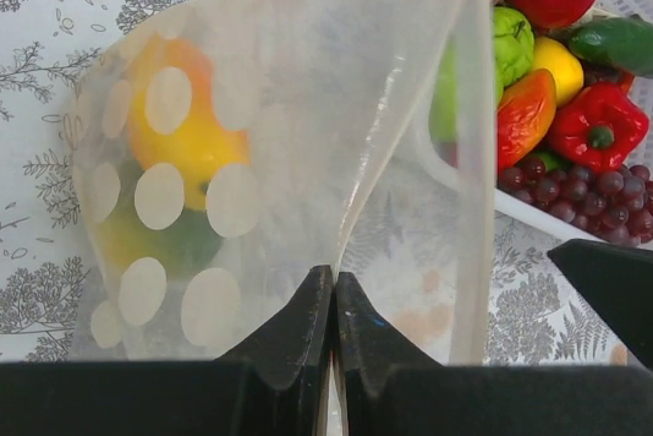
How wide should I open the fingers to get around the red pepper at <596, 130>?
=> I'd estimate 0.068 metres.
